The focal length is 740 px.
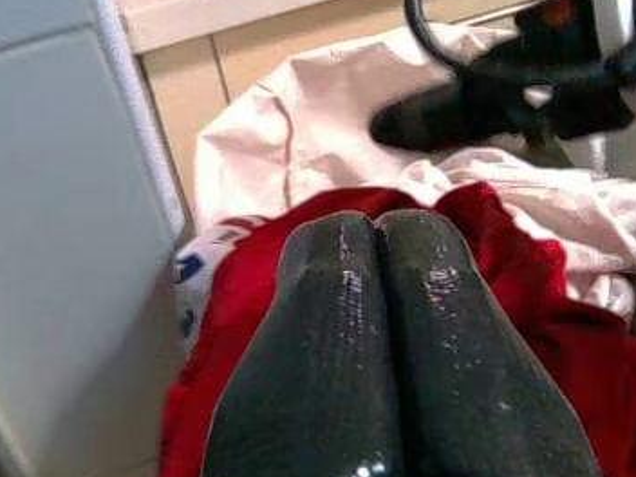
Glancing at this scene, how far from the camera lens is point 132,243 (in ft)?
1.275

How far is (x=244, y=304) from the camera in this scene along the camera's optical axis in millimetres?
316

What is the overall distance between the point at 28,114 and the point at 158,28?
0.261 m

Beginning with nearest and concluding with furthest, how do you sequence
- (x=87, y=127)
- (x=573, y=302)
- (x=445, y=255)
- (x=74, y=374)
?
(x=445, y=255) < (x=573, y=302) < (x=87, y=127) < (x=74, y=374)

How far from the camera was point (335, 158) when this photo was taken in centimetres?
57.9

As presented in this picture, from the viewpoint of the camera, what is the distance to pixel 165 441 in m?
0.288

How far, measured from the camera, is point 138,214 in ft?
1.247

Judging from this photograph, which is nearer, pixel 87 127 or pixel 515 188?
pixel 87 127

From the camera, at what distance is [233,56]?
1.998ft

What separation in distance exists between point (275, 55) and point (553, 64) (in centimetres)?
38.8

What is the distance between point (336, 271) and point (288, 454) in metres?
0.023

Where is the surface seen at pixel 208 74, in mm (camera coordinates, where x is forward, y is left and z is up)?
(611, 93, 138)

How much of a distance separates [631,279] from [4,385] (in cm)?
37.3

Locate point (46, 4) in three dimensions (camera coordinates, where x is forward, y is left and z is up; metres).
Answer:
(0.308, 0.119, 0.102)

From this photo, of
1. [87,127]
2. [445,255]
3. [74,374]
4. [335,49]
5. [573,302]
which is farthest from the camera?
[335,49]

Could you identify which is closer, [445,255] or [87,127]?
[445,255]

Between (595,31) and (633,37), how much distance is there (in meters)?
0.028

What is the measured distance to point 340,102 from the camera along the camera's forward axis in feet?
1.829

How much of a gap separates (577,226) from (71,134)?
1.029ft

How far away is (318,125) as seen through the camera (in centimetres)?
55.6

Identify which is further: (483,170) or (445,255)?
(483,170)

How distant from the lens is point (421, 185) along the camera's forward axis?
0.534 meters

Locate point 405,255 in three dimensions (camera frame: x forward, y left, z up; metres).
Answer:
(0.081, -0.010, -0.002)
